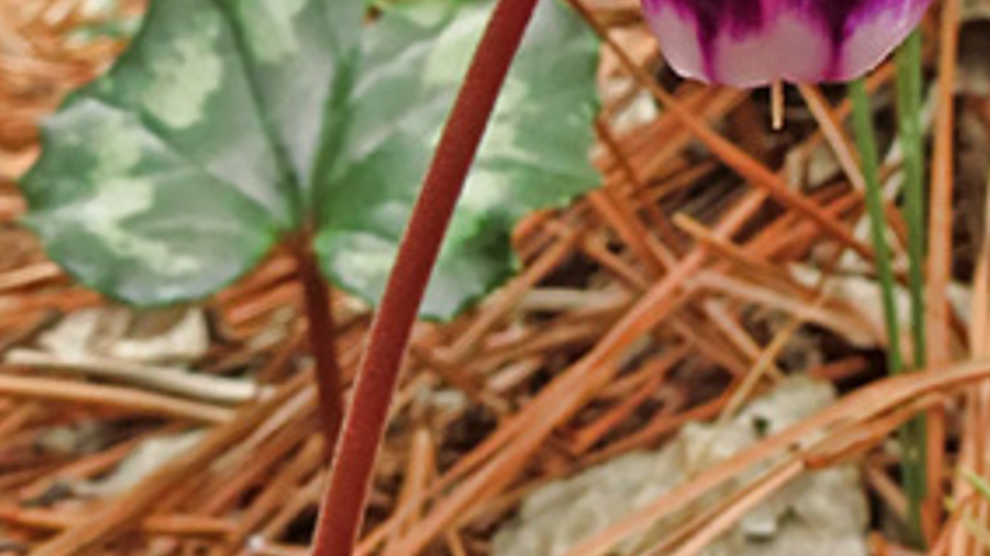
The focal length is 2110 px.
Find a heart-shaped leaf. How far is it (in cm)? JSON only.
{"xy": [299, 127], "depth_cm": 11.2}
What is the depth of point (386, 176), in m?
0.108
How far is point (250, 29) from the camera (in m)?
0.114
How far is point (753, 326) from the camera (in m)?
0.134
